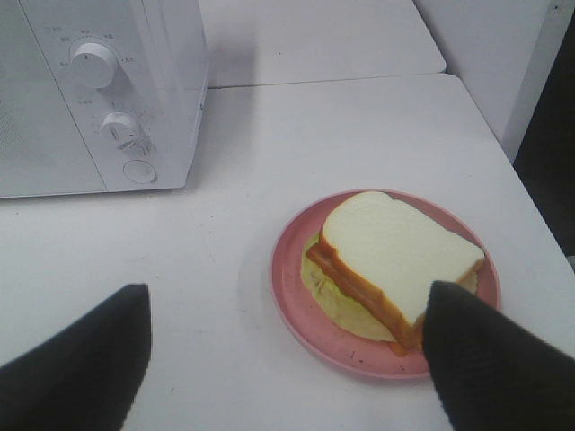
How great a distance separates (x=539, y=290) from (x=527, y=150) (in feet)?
1.14

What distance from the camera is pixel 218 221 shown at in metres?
0.51

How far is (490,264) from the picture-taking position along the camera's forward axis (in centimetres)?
41.4

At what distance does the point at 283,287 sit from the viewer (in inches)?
17.06

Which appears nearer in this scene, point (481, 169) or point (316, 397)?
point (316, 397)

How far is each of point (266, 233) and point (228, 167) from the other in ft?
0.41

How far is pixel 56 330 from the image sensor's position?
0.43m

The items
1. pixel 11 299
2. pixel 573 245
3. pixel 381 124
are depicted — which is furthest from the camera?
pixel 573 245

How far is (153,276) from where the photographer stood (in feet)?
1.52

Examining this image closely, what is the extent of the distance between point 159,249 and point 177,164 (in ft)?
0.32

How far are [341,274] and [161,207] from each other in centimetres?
24.2

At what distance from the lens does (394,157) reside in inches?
22.67

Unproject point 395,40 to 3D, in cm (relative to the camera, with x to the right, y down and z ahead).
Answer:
(18.9, -27.5, 79.0)

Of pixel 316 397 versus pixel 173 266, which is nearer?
pixel 316 397

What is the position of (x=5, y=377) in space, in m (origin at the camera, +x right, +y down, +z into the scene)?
(-0.046, 0.030, 0.074)

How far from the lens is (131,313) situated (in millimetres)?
103

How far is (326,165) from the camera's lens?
0.57 meters
